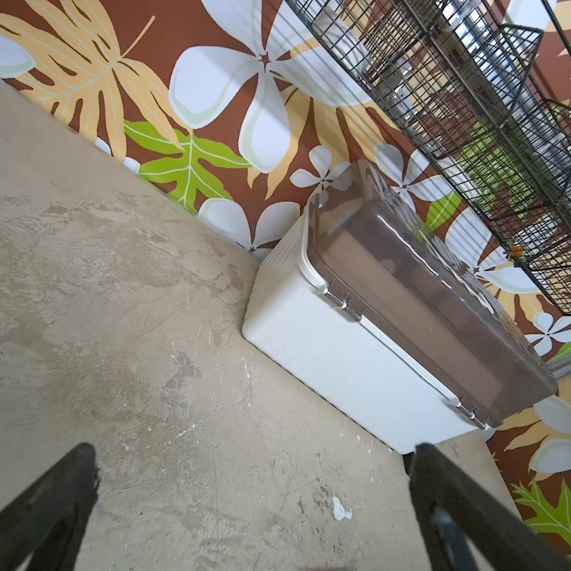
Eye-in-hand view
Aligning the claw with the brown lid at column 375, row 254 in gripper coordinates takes 12 cm right and 3 cm down.
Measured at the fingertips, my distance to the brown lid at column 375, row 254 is 26 cm.
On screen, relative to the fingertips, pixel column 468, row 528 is lower.
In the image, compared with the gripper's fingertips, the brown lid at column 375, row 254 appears higher.
